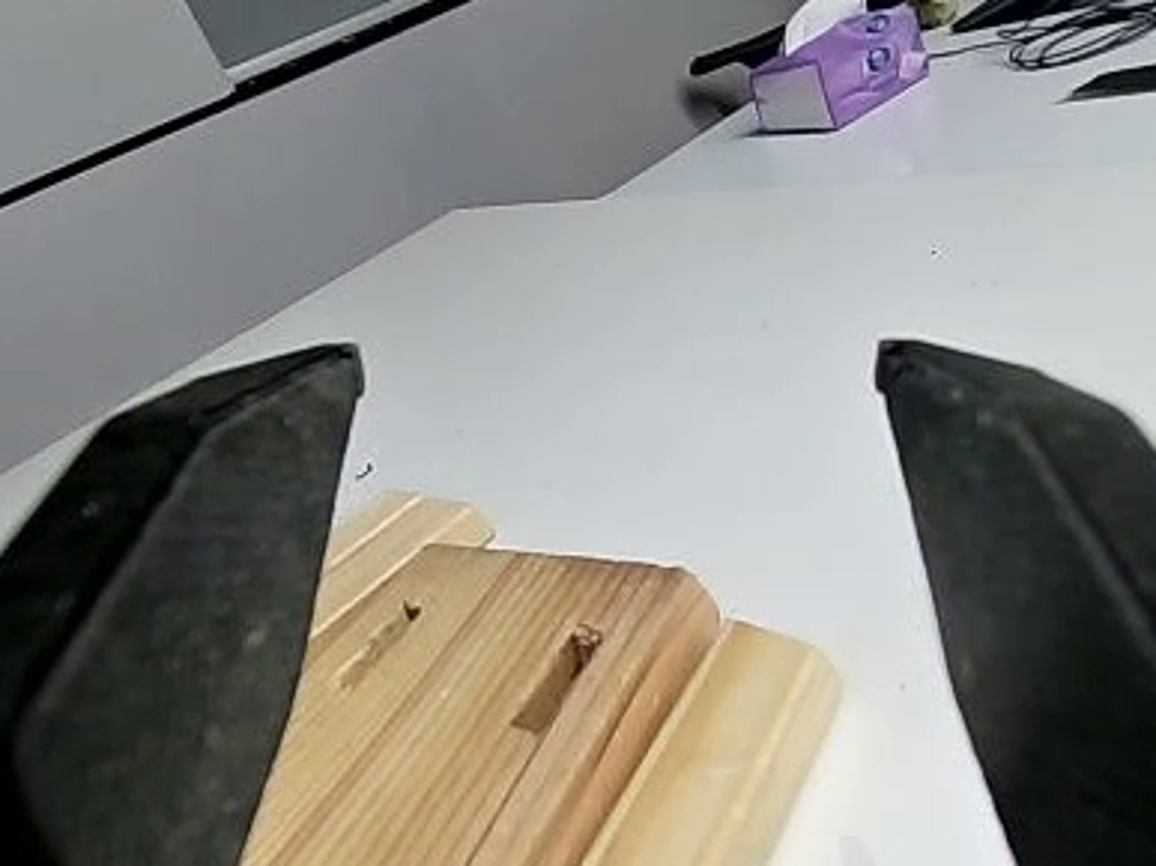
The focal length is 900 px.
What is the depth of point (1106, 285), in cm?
38.3
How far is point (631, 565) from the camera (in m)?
0.304
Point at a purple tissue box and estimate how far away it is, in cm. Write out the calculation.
Location: (822, 85)
Opposite edges: (761, 119), (917, 32)
Apparent size = sqrt((917 - 761)**2 + (119 - 32)**2) = 179 px
True size ~ 14.3 cm
Distance = focal length * true size / apparent size = 900 * 14.3 / 179 = 71.9 cm
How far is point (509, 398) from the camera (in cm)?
51.8
